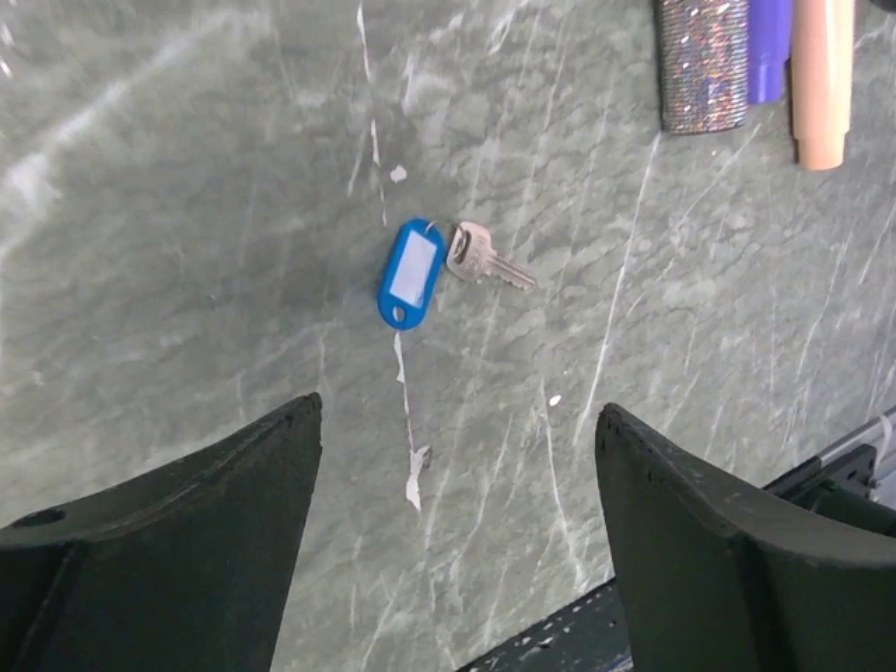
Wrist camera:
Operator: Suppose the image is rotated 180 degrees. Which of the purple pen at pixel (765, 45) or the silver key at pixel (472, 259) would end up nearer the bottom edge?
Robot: the purple pen
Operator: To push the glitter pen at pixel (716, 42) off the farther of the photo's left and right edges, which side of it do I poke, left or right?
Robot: right
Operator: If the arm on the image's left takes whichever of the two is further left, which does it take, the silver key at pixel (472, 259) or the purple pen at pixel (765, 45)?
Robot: the silver key
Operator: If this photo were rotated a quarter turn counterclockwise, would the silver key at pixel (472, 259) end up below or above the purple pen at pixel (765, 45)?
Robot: below
